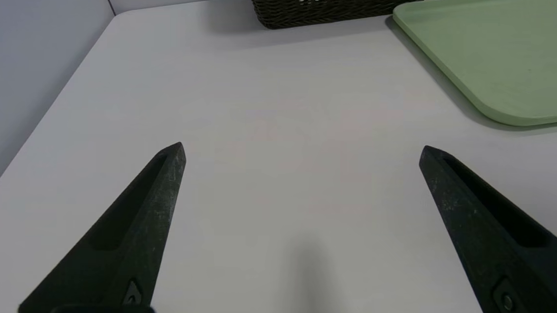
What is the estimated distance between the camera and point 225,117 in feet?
1.030

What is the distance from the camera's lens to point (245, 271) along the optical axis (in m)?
0.196

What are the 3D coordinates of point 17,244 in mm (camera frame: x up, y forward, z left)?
(-64, 226, 190)

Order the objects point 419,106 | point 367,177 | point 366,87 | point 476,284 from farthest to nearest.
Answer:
point 366,87 → point 419,106 → point 367,177 → point 476,284

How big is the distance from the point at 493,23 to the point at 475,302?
0.366m

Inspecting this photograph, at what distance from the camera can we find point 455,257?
190mm

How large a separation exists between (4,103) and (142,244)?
33.6 cm

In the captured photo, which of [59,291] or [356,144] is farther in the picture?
[356,144]

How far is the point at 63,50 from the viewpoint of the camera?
414mm

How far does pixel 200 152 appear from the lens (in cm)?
28.0

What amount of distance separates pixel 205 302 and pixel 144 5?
1.824 feet

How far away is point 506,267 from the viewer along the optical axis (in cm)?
7.6

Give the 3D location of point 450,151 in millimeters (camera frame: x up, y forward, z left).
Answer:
(4, 253, -138)

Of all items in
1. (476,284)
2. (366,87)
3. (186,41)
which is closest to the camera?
(476,284)

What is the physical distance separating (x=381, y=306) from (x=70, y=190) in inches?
9.93

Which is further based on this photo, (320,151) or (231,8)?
(231,8)

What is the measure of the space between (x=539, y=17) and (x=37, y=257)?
1.878 ft

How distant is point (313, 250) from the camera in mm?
202

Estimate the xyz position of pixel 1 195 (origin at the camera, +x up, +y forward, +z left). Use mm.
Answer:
(-33, 264, 235)

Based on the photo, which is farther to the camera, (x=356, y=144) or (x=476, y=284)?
(x=356, y=144)

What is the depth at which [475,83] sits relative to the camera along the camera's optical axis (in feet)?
1.013

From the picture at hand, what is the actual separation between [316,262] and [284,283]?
24 millimetres

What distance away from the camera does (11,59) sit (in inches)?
12.84
